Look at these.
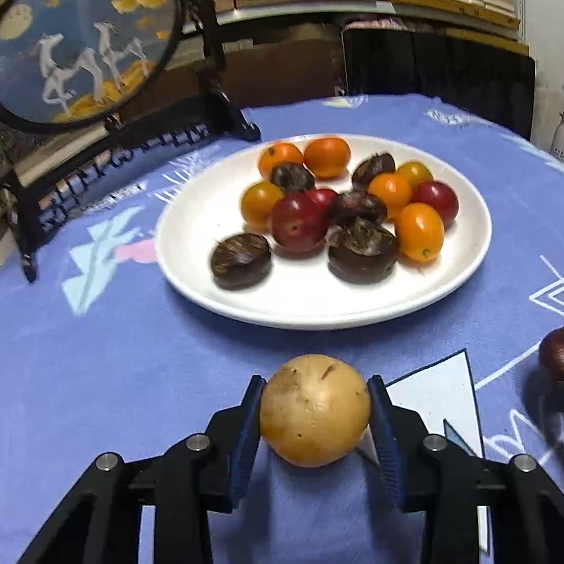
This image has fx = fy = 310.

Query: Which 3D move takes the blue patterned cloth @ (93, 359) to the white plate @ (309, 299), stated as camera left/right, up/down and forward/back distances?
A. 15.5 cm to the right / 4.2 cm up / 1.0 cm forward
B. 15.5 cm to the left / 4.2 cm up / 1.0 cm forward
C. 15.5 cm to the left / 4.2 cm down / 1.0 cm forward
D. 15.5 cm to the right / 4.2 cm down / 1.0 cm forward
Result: A
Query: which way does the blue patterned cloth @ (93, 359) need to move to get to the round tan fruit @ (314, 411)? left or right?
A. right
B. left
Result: A
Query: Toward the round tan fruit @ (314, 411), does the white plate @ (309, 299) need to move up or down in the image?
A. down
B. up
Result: A
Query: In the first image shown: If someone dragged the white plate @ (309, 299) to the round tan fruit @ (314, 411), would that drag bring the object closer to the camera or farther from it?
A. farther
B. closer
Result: B
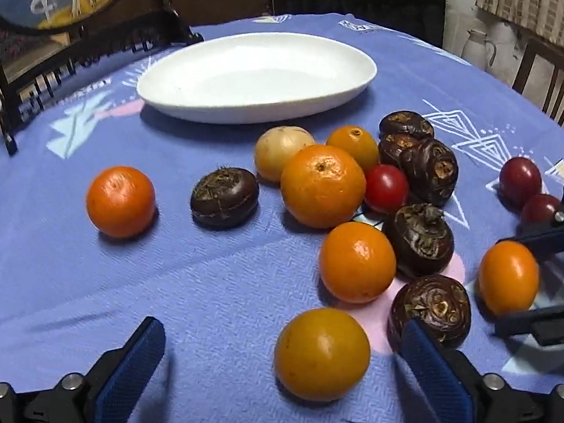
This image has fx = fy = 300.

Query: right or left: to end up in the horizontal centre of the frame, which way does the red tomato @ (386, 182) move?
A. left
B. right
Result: A
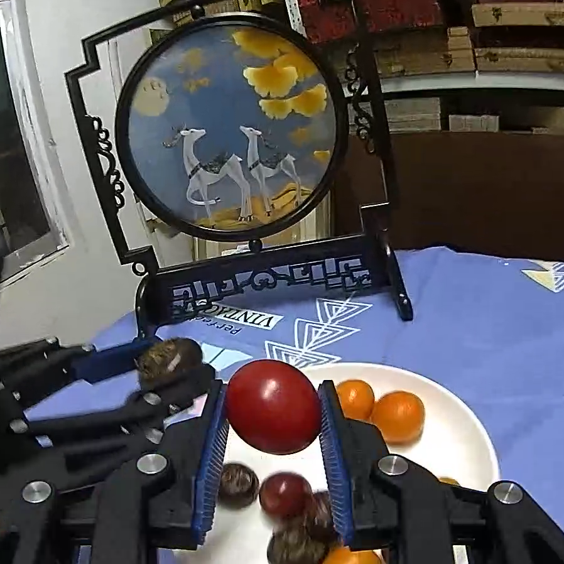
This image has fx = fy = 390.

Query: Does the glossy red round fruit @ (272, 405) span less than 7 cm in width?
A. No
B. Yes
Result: B
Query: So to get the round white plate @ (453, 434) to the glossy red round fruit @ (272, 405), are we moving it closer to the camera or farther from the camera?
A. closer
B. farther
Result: A
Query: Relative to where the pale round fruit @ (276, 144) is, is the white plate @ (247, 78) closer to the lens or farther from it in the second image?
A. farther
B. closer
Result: A
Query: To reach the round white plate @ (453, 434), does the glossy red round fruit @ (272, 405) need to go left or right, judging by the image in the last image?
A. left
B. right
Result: B
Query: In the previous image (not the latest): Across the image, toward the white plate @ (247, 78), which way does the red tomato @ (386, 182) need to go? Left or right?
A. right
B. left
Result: B
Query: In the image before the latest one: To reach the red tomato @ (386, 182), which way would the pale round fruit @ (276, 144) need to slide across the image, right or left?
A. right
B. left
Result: A
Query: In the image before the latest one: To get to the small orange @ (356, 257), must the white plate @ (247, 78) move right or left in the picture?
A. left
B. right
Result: B
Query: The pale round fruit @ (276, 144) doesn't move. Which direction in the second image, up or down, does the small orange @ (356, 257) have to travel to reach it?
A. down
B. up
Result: B
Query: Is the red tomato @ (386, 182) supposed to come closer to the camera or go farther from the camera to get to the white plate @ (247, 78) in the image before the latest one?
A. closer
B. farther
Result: B
